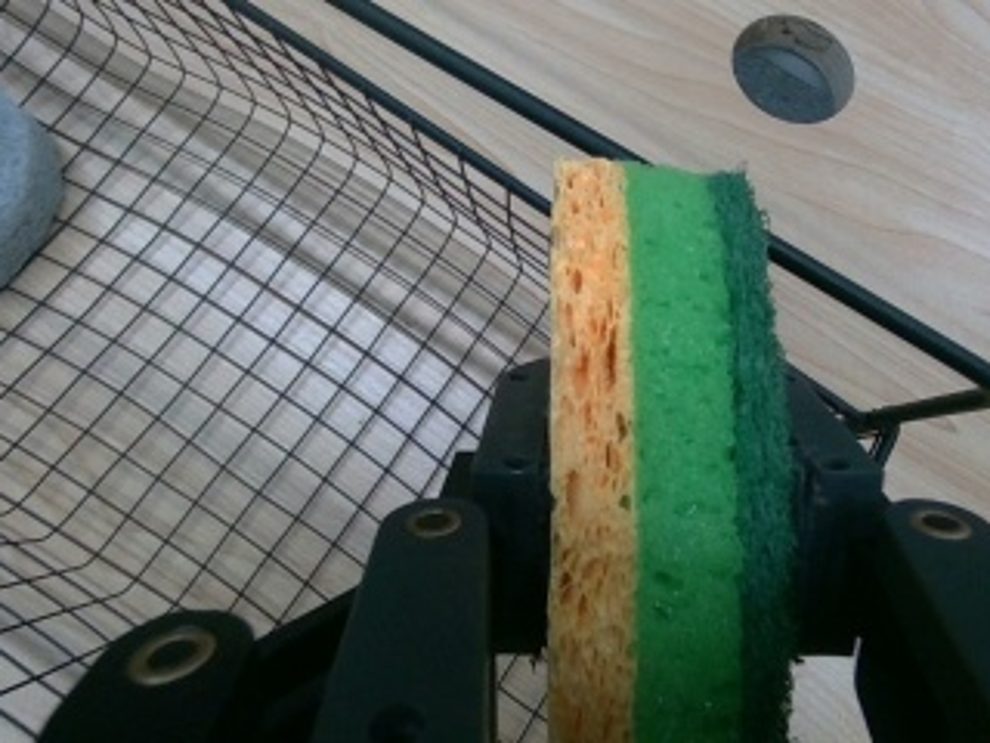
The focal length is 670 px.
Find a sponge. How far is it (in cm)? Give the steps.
Position in the image: (672, 626)
Edges: (552, 451), (787, 451)
Size in the image = 787 - 552 = 235 px
Real size ≈ 2.6 cm
Depth = focal length · real size / size in the image = 670 · 2.6 / 235 = 7.4 cm
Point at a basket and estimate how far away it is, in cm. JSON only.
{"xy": [211, 388], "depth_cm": 20.5}
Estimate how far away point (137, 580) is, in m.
0.188
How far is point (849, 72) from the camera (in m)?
0.264
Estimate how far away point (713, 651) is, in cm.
7.0
